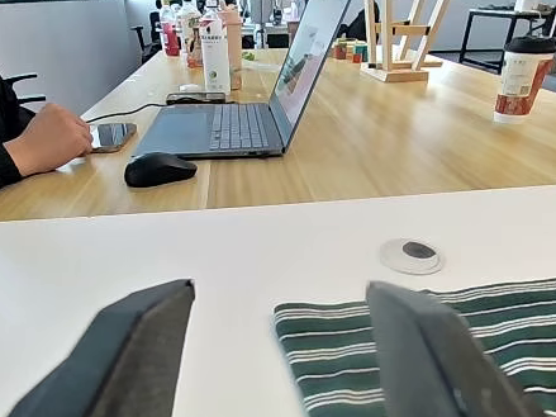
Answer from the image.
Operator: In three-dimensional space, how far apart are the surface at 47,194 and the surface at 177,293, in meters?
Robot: 0.497 meters
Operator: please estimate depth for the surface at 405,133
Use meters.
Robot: 0.681 meters
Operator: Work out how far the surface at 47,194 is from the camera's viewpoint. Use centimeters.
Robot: 49.9 centimeters
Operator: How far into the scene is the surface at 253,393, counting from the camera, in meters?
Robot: 0.217 meters
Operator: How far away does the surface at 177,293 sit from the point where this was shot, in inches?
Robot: 3.4 inches
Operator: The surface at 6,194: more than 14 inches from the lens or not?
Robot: yes
